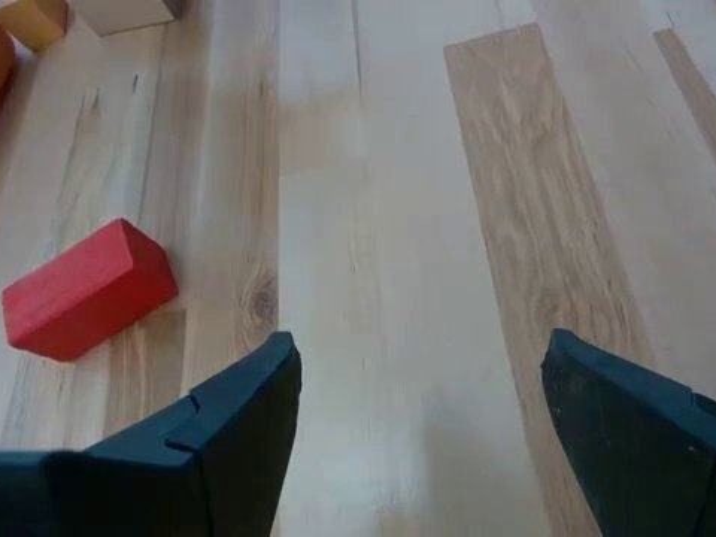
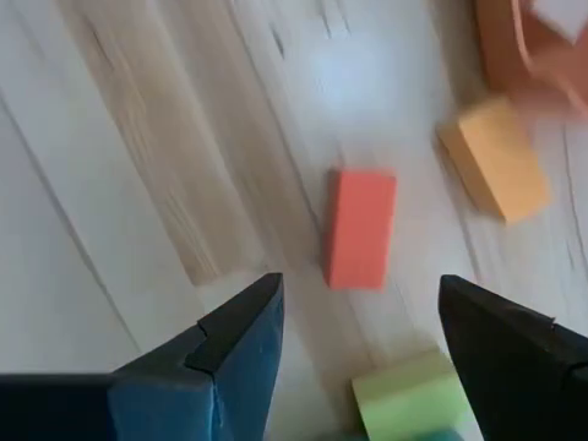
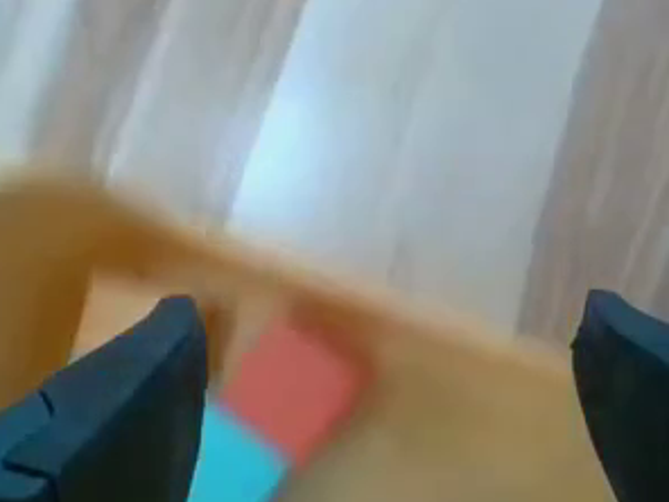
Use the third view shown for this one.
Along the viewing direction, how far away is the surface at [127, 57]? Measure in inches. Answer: 9.3
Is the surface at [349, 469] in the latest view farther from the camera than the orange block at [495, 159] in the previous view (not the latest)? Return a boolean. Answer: True
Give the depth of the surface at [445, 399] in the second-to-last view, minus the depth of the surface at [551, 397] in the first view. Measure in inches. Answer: 4.5
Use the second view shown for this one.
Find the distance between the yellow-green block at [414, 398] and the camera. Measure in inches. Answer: 8.4
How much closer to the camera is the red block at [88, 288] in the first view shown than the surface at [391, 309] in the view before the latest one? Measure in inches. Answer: 1.3
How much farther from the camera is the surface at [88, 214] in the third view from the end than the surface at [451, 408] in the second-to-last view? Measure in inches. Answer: 1.9
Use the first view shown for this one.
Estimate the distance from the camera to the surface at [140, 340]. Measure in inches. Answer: 8.6
